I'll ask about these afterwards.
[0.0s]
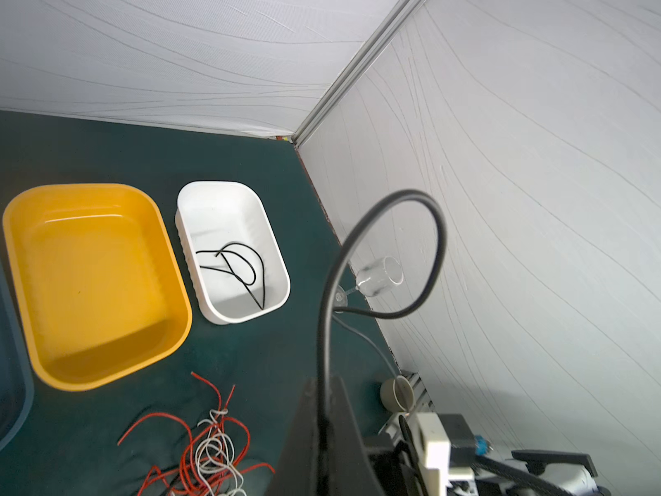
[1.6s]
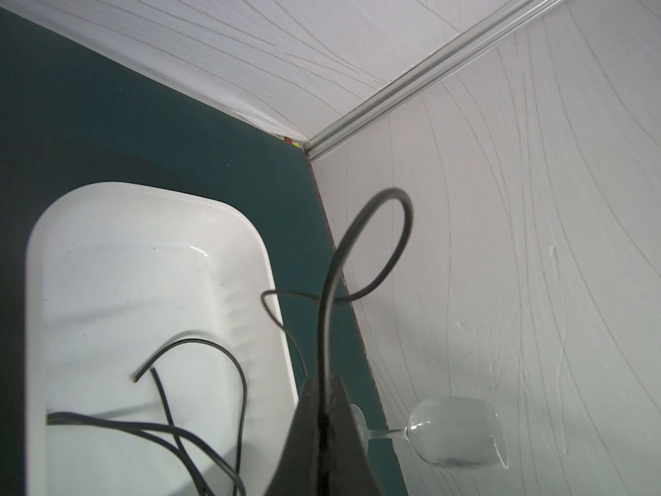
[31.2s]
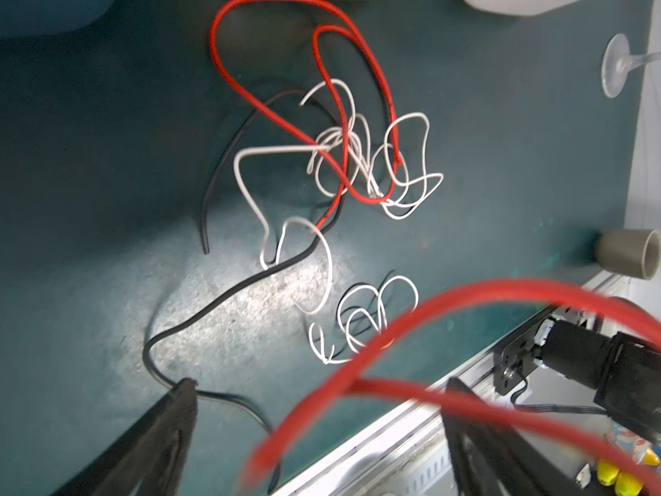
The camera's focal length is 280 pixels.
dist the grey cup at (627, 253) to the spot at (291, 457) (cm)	49
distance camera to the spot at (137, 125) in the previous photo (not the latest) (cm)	26
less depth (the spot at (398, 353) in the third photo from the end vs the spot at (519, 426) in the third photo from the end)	spot at (519, 426) in the third photo from the end
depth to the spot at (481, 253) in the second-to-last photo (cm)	45
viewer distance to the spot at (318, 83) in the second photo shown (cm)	43
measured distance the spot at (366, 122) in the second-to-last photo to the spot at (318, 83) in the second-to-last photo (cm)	14
